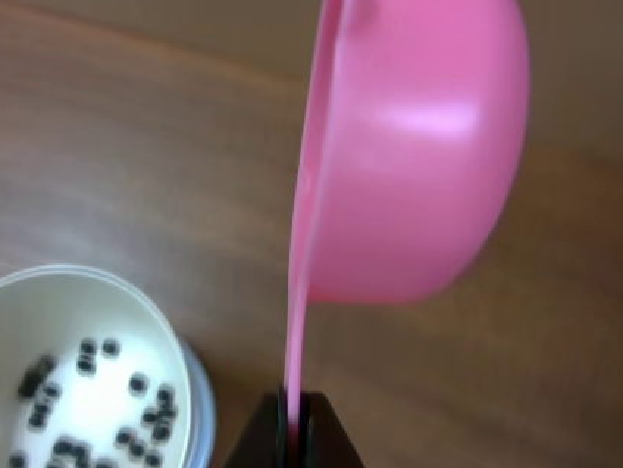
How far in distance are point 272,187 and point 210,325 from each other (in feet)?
0.406

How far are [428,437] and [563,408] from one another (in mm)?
94

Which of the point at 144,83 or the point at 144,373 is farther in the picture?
the point at 144,83

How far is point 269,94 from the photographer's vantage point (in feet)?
1.430

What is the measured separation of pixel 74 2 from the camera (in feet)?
1.531

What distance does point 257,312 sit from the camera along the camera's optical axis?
1.181 feet

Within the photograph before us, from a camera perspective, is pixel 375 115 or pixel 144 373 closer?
pixel 375 115

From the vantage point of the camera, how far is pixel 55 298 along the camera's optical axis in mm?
280

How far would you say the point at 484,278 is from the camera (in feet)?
1.189

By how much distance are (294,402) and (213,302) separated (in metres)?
0.292

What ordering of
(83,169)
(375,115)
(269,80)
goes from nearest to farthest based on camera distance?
(375,115) < (83,169) < (269,80)

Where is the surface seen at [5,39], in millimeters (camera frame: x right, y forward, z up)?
(-316, 479, 201)

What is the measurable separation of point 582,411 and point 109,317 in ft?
1.043

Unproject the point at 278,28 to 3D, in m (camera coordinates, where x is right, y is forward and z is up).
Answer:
(-0.028, 0.396, 0.170)

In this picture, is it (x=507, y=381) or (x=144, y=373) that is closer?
(x=144, y=373)

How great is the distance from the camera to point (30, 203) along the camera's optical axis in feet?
1.326

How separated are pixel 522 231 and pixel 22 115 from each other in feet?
1.494

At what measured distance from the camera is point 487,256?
0.369 metres

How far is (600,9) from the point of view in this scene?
286 millimetres

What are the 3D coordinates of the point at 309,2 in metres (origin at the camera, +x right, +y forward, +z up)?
(-0.002, 0.360, 0.174)

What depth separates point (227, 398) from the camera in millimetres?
337

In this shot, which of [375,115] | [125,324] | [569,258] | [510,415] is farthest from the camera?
[569,258]

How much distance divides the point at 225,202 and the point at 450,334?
0.205 metres
